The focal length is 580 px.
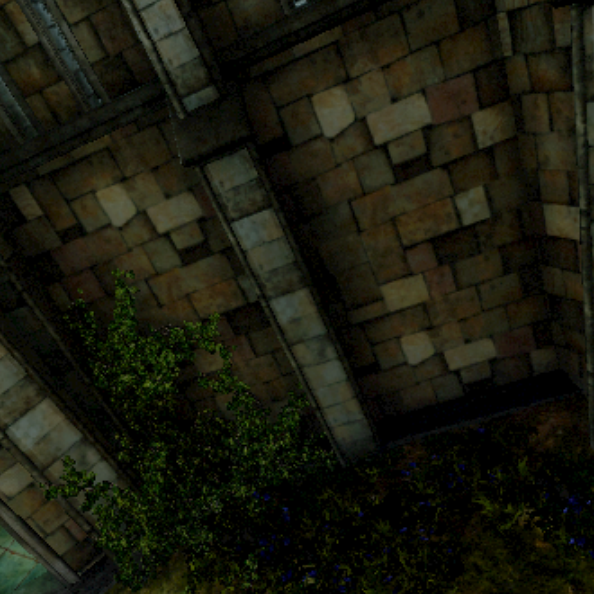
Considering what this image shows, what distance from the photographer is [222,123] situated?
6.74 metres

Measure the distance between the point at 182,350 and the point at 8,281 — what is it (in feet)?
8.24

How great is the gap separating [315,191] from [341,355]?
2.22 metres

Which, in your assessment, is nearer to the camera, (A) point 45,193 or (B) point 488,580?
(B) point 488,580

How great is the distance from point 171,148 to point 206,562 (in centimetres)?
558

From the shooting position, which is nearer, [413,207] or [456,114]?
[456,114]

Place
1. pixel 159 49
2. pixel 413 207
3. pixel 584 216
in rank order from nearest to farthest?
pixel 584 216, pixel 159 49, pixel 413 207

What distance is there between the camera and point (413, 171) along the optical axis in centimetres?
742

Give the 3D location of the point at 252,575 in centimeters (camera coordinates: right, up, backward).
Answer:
(-60, -379, -743)

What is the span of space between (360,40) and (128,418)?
244 inches

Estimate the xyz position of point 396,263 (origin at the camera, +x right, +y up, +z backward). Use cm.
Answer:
(136, 41, -794)

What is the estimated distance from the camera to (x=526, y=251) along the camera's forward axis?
7.75 m

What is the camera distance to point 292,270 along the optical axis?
7.50 meters

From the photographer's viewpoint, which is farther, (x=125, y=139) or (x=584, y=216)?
(x=125, y=139)

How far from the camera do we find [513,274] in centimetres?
790

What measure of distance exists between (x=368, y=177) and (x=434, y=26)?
1769 millimetres

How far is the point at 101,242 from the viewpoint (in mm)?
8072

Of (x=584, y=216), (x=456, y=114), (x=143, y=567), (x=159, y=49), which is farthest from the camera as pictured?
(x=143, y=567)

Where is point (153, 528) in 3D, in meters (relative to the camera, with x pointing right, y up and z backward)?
(-2.15, -3.50, -8.31)

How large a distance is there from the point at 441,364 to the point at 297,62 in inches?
180

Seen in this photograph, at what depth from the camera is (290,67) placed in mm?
7023

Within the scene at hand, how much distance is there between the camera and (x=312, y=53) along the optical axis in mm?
6946

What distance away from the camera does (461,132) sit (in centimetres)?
719
